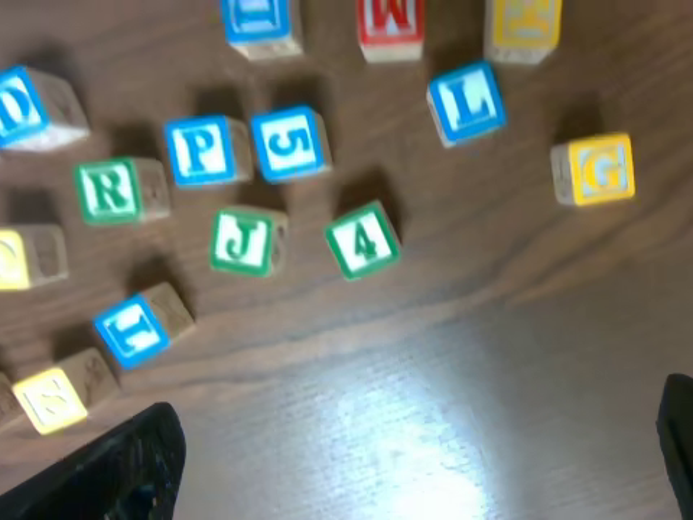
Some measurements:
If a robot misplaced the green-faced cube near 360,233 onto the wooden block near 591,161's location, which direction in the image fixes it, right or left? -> Left.
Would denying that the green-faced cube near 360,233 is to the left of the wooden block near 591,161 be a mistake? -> Yes.
